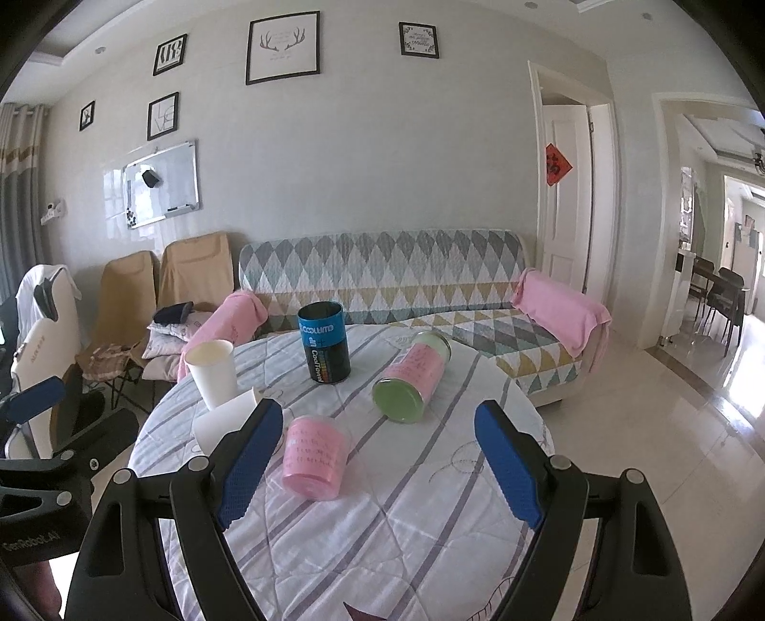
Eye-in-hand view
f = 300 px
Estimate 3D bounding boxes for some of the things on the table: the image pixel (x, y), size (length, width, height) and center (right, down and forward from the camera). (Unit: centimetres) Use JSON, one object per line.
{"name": "pink cup", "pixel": [317, 451], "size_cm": [6.4, 5.5, 5.3], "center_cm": [-6.1, 14.4, 24.7]}

